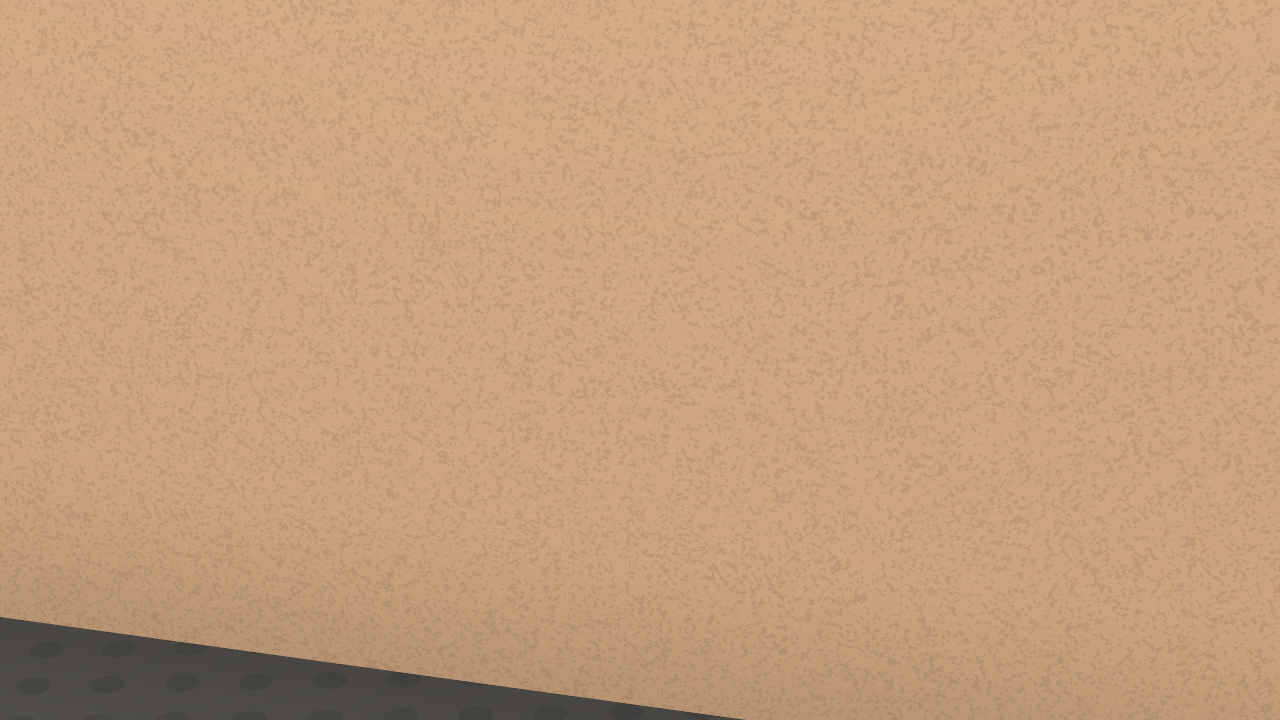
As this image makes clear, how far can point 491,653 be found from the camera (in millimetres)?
444

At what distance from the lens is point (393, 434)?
43.1 cm

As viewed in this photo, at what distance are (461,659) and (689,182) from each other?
0.115 m

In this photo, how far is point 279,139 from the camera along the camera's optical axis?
0.414 m

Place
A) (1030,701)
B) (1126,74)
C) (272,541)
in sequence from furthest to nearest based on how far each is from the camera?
(272,541)
(1030,701)
(1126,74)

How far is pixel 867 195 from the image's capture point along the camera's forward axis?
1.283ft

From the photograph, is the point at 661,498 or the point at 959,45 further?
the point at 661,498

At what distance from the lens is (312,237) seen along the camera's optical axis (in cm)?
42.0

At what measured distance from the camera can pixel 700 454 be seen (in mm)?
417

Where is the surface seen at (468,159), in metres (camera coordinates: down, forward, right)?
(-0.037, 0.407, -0.032)

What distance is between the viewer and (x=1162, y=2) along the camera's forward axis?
1.205 feet

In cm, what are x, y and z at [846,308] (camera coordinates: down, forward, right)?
(-0.9, 40.0, 3.8)

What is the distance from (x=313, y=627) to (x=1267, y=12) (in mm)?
224

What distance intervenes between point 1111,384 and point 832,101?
0.072 meters

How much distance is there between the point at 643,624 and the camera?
433mm

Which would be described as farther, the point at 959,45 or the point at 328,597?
the point at 328,597

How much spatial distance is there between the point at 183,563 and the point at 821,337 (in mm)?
146

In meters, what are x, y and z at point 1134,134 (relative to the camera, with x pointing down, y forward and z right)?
(-0.039, 0.376, 0.085)

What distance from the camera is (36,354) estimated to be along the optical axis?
1.457ft

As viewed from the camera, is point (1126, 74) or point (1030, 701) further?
point (1030, 701)

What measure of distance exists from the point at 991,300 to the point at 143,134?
0.164 meters

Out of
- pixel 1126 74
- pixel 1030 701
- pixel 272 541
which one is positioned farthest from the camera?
pixel 272 541
